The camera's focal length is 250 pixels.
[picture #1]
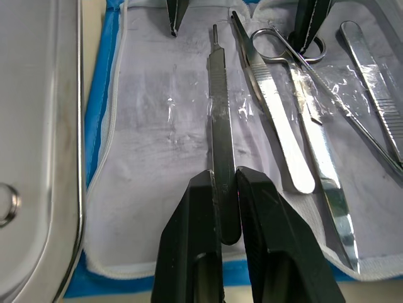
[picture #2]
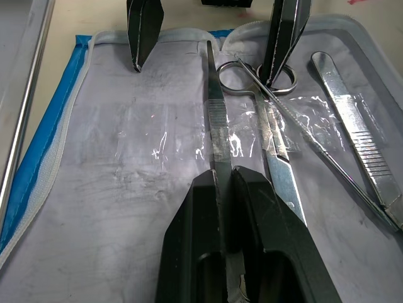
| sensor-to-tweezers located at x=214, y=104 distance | 0.122 m. |
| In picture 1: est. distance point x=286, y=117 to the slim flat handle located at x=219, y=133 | 0.033 m. |
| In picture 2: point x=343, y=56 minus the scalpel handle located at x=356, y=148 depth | 0.028 m. |
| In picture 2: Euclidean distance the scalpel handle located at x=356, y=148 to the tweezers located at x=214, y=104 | 0.066 m. |
